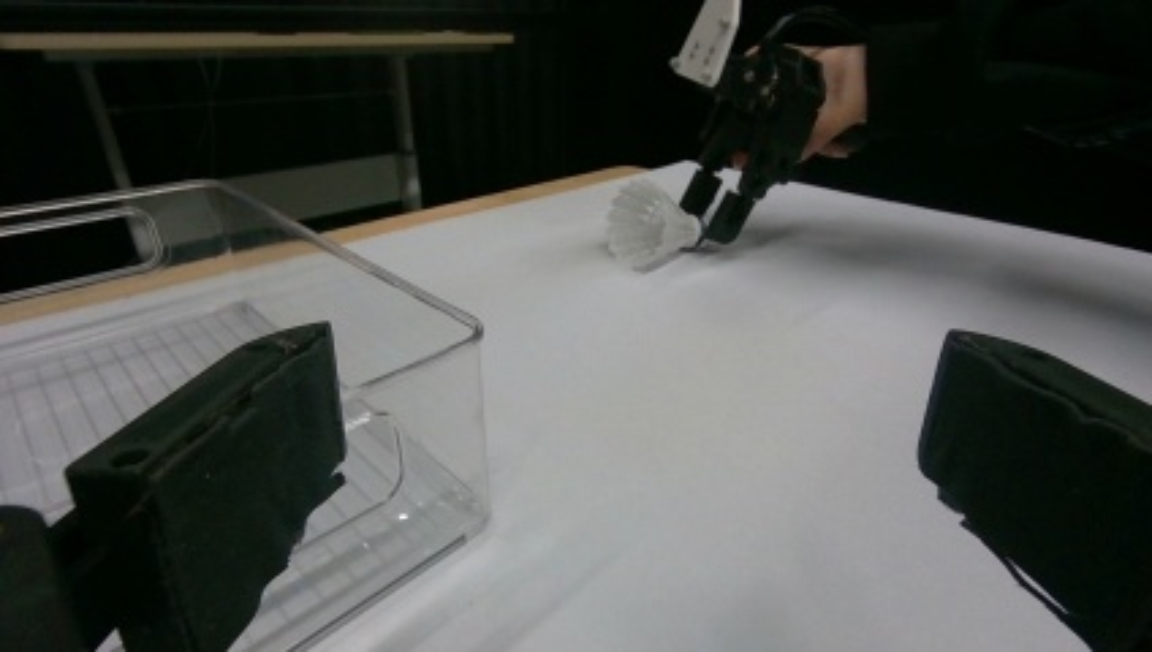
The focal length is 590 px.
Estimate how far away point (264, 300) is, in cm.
33.5
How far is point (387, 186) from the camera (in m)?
1.923
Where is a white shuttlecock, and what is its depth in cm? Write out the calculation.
Position in the image: (653, 229)
Edges: (619, 260), (673, 199)
Apparent size = sqrt((673 - 619)**2 + (260 - 199)**2) = 81 px
Real size ~ 6.0 cm
Distance = focal length * real size / apparent size = 590 * 6.0 / 81 = 43.7 cm
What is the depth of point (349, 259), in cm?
22.9
